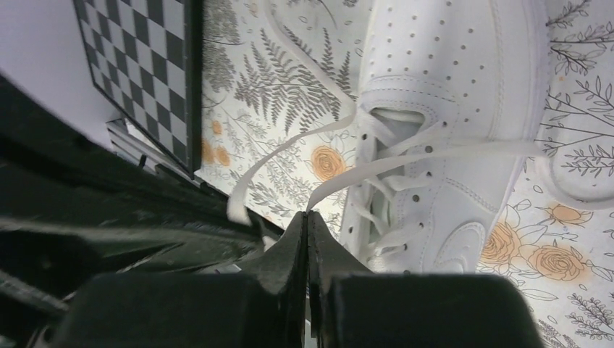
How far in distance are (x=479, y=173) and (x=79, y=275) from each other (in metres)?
0.192

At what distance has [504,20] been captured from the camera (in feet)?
0.482

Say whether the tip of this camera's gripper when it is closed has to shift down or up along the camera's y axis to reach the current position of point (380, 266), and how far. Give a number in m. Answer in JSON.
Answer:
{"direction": "down", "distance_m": 0.029}

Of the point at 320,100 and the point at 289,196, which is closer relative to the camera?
the point at 320,100

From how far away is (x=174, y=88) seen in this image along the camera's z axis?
0.389 meters

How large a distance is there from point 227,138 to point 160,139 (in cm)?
14.7

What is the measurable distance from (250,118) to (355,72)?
0.482ft

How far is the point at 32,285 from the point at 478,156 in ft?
0.654

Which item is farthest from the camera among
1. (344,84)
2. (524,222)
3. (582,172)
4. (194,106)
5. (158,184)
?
(194,106)

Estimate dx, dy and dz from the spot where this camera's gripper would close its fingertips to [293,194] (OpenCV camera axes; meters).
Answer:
(-0.018, 0.001, 0.204)

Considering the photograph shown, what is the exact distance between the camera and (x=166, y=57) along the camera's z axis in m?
0.371

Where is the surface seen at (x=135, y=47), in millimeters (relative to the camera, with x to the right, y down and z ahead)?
(-231, -172, 411)

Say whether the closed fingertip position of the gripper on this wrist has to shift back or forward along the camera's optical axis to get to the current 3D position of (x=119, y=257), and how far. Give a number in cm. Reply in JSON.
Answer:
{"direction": "back", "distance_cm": 2.1}

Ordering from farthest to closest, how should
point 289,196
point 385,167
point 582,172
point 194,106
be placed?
1. point 194,106
2. point 289,196
3. point 582,172
4. point 385,167

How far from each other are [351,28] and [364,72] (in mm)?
83

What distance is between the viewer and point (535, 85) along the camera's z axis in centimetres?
15.7

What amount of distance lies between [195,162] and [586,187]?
0.420 meters

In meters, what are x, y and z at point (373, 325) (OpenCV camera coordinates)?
(0.006, 0.014, 0.031)

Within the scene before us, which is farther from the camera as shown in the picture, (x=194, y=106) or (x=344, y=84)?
(x=194, y=106)

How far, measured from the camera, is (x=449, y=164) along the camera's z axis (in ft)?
0.520

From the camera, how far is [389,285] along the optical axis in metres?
0.033

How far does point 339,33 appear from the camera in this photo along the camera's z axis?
241 millimetres

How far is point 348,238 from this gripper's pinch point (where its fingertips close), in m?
0.027

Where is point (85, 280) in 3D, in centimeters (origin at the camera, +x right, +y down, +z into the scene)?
(-9.1, 4.2, 12.6)

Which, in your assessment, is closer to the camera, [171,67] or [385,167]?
[385,167]

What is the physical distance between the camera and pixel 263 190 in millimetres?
387

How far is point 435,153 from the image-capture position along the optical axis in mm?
154
